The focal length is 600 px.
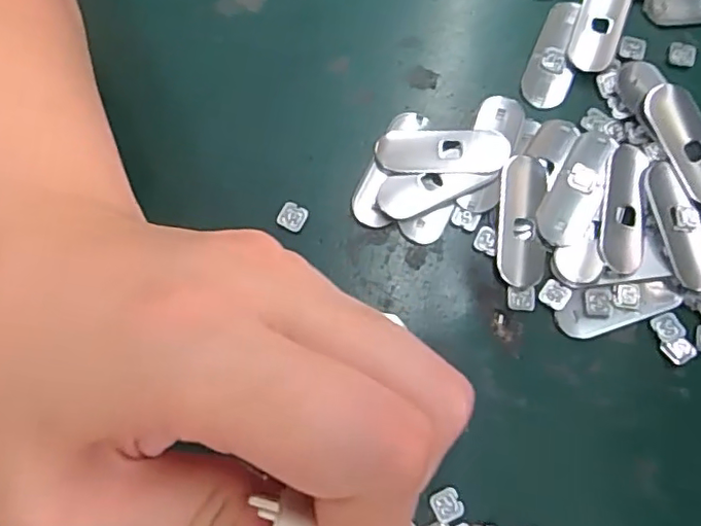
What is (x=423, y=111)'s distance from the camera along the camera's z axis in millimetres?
246

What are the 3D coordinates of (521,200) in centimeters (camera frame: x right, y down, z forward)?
(6.6, -2.4, 23.3)

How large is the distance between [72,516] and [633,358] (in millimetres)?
196

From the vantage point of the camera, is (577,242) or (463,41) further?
(463,41)

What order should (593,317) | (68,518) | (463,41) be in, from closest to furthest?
(68,518), (593,317), (463,41)

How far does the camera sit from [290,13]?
254 millimetres

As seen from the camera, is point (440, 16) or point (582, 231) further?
point (440, 16)

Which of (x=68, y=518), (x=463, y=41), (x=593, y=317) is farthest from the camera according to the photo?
(x=463, y=41)

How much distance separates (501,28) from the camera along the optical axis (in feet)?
0.840

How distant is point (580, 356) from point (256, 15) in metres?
0.190

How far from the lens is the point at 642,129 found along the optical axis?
24.1 cm

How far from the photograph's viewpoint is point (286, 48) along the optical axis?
249 millimetres

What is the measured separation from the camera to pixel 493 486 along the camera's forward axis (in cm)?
21.5

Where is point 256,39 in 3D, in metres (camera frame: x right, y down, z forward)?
(-0.039, -0.094, 0.251)

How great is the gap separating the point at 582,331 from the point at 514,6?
0.460 feet

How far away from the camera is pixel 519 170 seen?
23.5 cm

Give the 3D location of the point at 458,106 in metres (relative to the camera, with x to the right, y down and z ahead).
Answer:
(0.044, -0.064, 0.247)

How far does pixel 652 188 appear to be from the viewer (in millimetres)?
234

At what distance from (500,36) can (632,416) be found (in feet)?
0.526

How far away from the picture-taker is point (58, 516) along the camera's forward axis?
0.349 feet

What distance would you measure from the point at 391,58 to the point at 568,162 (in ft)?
0.275

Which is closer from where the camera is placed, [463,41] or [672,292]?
[672,292]
